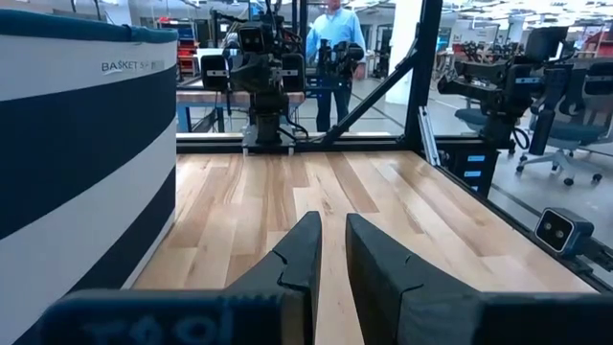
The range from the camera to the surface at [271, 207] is 504 millimetres.
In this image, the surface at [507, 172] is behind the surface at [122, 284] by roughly 2890 millimetres.
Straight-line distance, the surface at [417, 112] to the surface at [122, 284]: 700 millimetres.
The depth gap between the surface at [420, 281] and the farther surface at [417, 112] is 706 millimetres.
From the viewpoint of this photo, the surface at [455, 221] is 470 millimetres away.
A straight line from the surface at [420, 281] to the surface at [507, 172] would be 3732 millimetres long.
